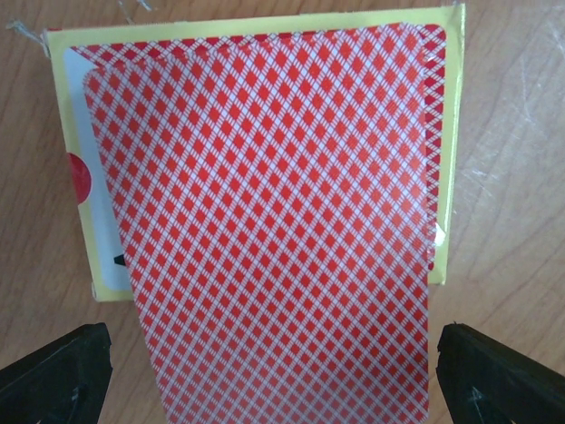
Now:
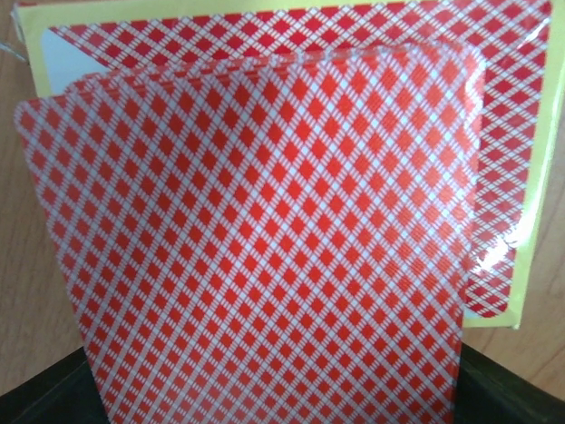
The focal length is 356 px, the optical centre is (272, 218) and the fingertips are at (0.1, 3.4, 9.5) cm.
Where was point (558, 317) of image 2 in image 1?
[476, 298]
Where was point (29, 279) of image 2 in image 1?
[26, 238]
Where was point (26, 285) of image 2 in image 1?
[24, 241]
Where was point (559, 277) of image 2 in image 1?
[476, 265]
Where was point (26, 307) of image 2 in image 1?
[20, 263]
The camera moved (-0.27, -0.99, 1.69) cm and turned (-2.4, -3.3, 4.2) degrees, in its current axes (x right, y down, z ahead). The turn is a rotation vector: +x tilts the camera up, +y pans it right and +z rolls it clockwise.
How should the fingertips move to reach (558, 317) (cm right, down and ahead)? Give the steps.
Match in image 1: (476, 298)
Lens distortion: small
With the camera's turn undone = (476, 298) rotated by (2.4, 3.3, -4.2) degrees = (507, 269)
Shift in x = 507 - 558 = -51 px
Pixels from centre = 507 - 272 = 235 px
Depth = (focal length * move right - pixels from centre * move ahead) / shift = (356 * (-0.27) - 235 * 1.69) / (-51) = (-96.12 - 397.15) / (-51) = -493.27 / (-51) = 9.7 cm
Right of the camera = (x - centre x) * depth / focal length = (558 - 272) * 9.7 / 356 = 7.8 cm
Down from the camera = (y - centre y) * depth / focal length = (317 - 218) * 9.7 / 356 = 2.7 cm
Offset = (right, down, depth) - fingertips = (7.8, 2.7, 9.7) - (0.1, 3.4, 9.5) = (7.7, -0.7, 0.2) cm
Between the fingers? no
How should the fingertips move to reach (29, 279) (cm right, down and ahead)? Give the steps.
Match in image 1: (26, 238)
Lens distortion: small
With the camera's turn undone = (26, 238) rotated by (2.4, 3.3, -4.2) degrees = (57, 239)
Shift in y = 239 - 279 = -40 px
Pixels from centre = 239 - 218 = 21 px
Depth = (focal length * move down - pixels from centre * move ahead) / shift = (356 * (-0.99) - 21 * 1.69) / (-40) = (-352.44 - 35.49) / (-40) = -387.93 / (-40) = 9.7 cm
Right of the camera = (x - centre x) * depth / focal length = (29 - 272) * 9.7 / 356 = -6.6 cm
Down from the camera = (y - centre y) * depth / focal length = (279 - 218) * 9.7 / 356 = 1.7 cm
Offset = (right, down, depth) - fingertips = (-6.6, 1.7, 9.7) - (0.1, 3.4, 9.5) = (-6.7, -1.7, 0.2) cm
Between the fingers? no
